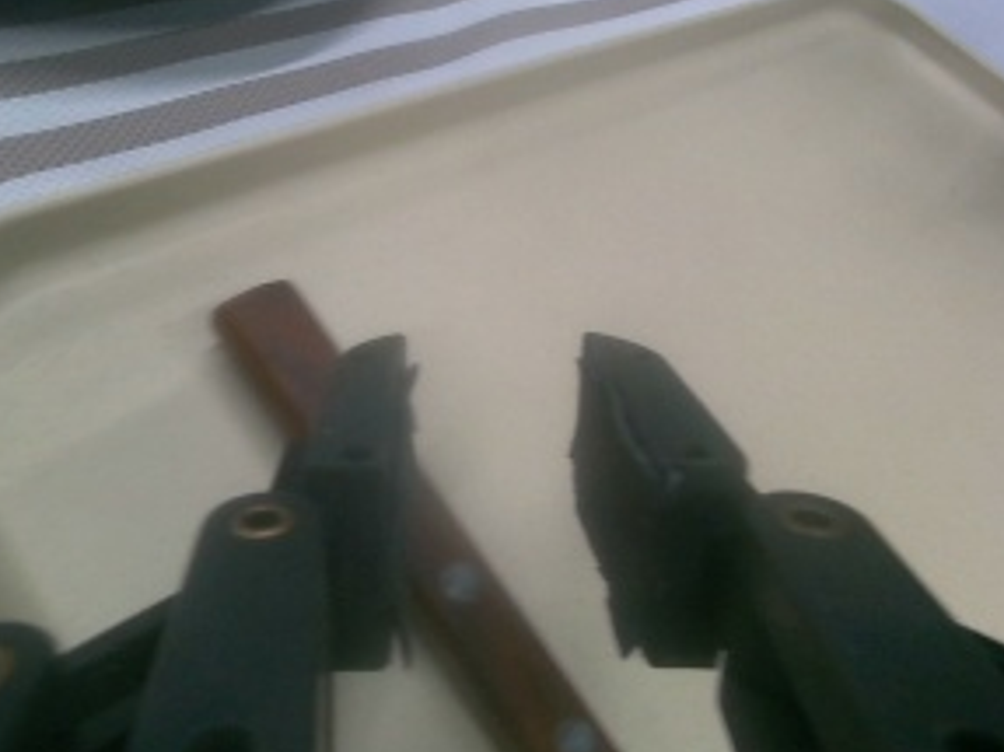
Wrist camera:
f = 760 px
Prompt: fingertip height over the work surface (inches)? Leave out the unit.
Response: 1.2

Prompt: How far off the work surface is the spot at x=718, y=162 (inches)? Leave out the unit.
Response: 0.0

